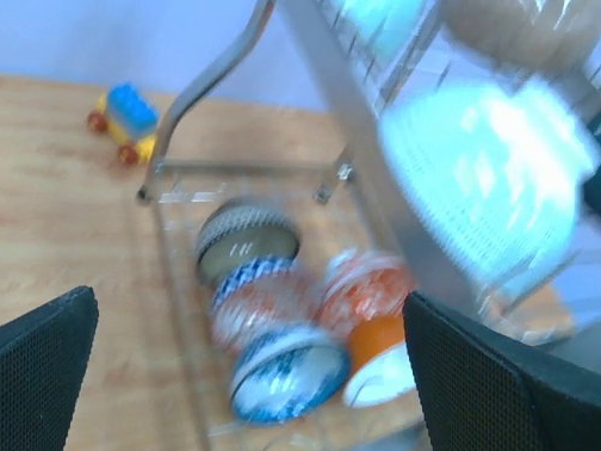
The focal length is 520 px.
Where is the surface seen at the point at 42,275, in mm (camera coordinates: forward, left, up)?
(516, 272, -52)

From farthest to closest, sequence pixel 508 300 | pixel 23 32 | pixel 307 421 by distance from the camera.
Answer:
pixel 23 32 > pixel 307 421 > pixel 508 300

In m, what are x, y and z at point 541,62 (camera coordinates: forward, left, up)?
(0.410, -0.182, 0.123)

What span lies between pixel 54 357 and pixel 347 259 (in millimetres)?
442

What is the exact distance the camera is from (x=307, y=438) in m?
0.533

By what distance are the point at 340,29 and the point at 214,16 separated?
1.516ft

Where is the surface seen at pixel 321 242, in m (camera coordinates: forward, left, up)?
(0.707, -0.026, -0.024)

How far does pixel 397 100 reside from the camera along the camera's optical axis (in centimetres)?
24.9

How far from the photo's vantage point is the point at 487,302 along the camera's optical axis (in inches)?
8.39

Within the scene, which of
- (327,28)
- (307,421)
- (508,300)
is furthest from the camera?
(307,421)

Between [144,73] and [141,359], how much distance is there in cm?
42.5

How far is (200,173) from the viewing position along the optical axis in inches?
27.28

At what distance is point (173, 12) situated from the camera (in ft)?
2.190

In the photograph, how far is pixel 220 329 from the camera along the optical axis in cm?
48.1

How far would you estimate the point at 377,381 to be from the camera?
1.810 ft

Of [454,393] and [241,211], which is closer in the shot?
[454,393]

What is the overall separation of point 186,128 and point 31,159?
21.9cm

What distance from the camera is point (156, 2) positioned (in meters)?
0.650

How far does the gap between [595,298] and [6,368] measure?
0.925 metres

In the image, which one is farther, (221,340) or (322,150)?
(322,150)

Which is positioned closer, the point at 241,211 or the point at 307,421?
the point at 241,211

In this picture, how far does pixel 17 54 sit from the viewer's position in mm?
641

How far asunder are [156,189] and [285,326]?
0.912 feet
